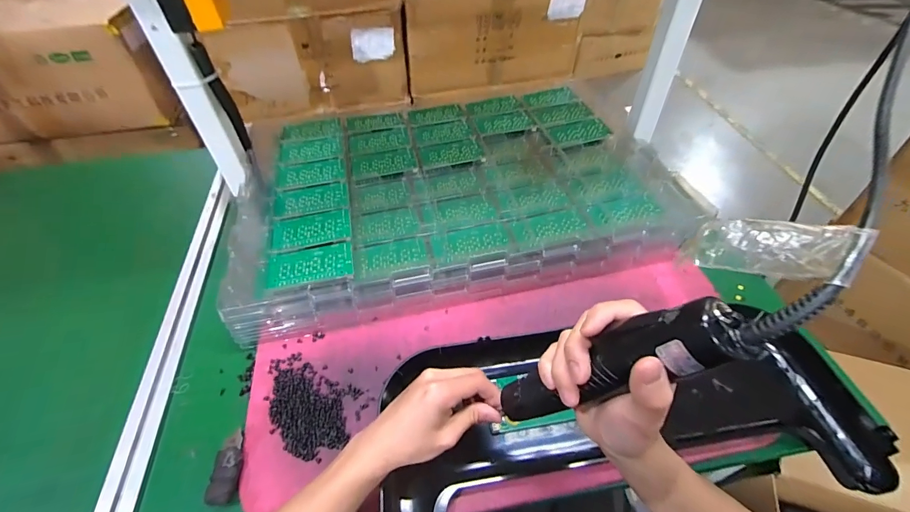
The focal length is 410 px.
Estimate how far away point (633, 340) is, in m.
0.268
